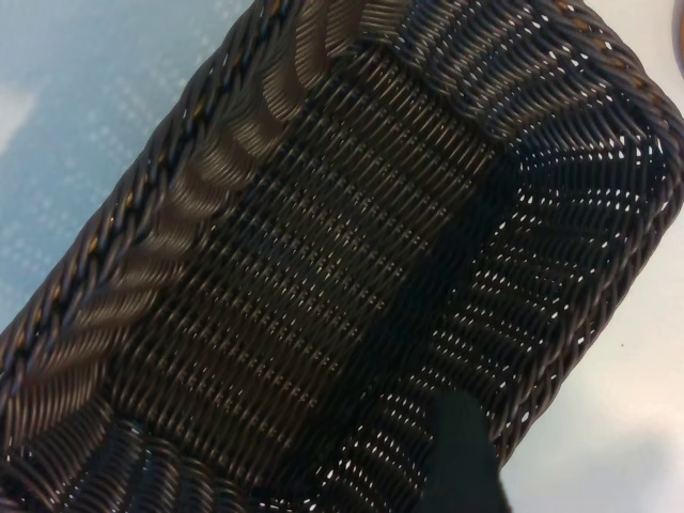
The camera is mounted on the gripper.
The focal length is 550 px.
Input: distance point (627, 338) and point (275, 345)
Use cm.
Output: Roughly 22.1 cm in a straight line.
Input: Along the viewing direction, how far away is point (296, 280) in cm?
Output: Close to 26.9 cm.
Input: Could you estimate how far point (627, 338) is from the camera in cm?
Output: Roughly 34.4 cm.
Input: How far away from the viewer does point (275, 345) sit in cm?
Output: Roughly 27.0 cm from the viewpoint.
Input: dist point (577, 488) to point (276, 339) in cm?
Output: I'd say 22.9 cm.
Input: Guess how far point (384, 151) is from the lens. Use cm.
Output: It's roughly 27.1 cm from the lens.
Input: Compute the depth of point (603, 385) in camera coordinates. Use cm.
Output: I'd estimate 34.9 cm.
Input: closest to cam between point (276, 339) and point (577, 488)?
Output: That's point (276, 339).
